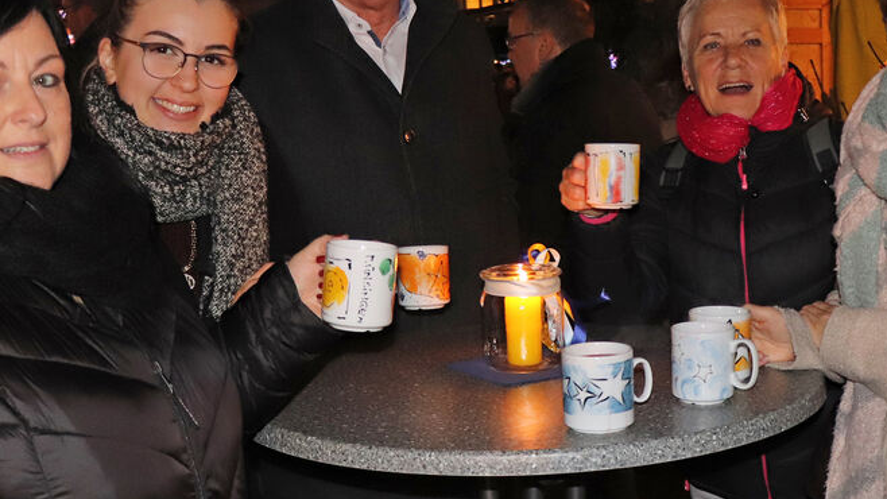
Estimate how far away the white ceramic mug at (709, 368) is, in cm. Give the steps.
Edges: (670, 363), (758, 363)
True size ≈ 16.7 cm
Size in the image = 758 - 670 = 88 px
Focal length ≈ 1130 px
Distance from the camera = focal length * true size / size in the image = 1130 * 16.7 / 88 = 214.4 cm
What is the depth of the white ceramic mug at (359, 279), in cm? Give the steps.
Edges: (359, 240), (359, 332)
True size ≈ 16.8 cm
Size in the image = 332 - 240 = 92 px
Distance from the camera = focal length * true size / size in the image = 1130 * 16.8 / 92 = 206.3 cm
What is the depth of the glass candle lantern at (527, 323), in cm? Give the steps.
Edges: (521, 261), (521, 372)
True size ≈ 23.5 cm
Size in the image = 372 - 261 = 111 px
Distance from the camera = focal length * true size / size in the image = 1130 * 23.5 / 111 = 239.2 cm
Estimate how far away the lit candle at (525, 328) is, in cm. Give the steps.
Edges: (523, 297), (526, 368)
True size ≈ 15.2 cm
Size in the image = sqrt((526 - 523)^2 + (368 - 297)^2) = 71 px
Distance from the camera = focal length * true size / size in the image = 1130 * 15.2 / 71 = 241.9 cm
